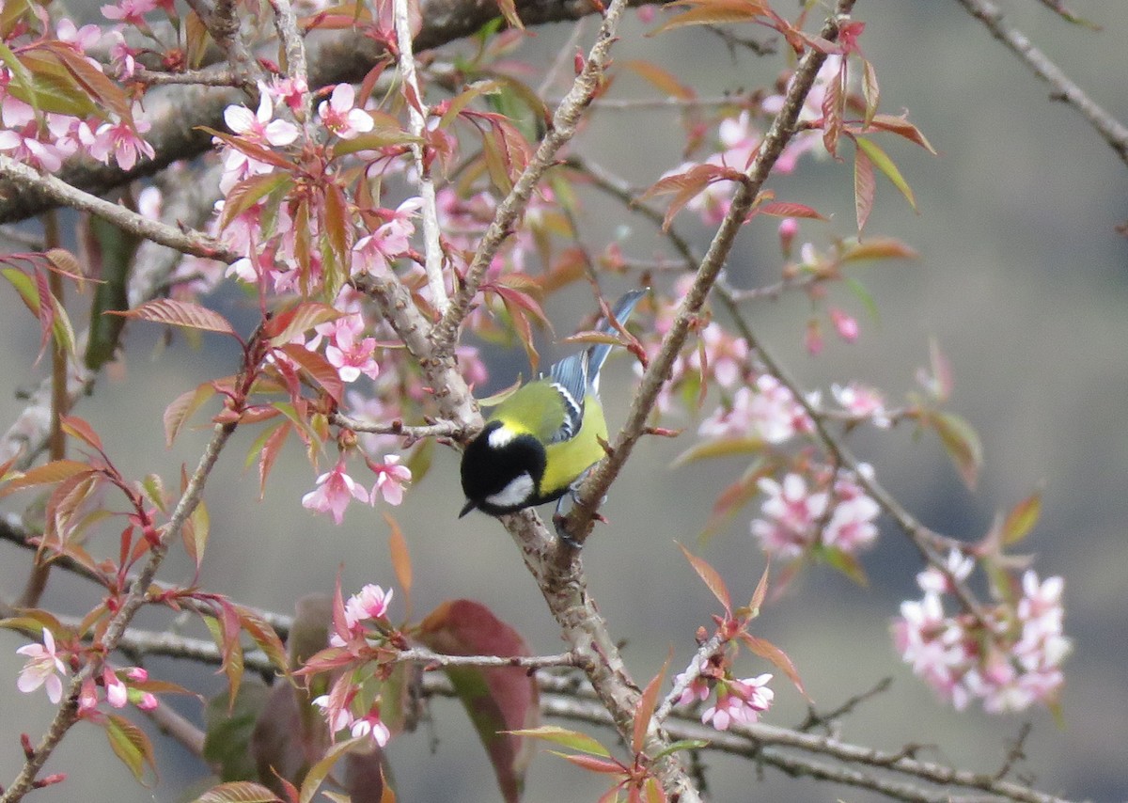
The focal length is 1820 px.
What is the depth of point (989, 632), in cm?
76.8
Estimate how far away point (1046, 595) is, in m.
0.773
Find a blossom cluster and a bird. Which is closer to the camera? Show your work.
Blossom cluster: pixel (986, 645), depth ≈ 77.5 cm
Bird: pixel (541, 433), depth ≈ 70.3 cm
Compare the depths: 70.3 < 77.5
Closer to the camera: bird
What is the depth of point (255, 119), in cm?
46.5
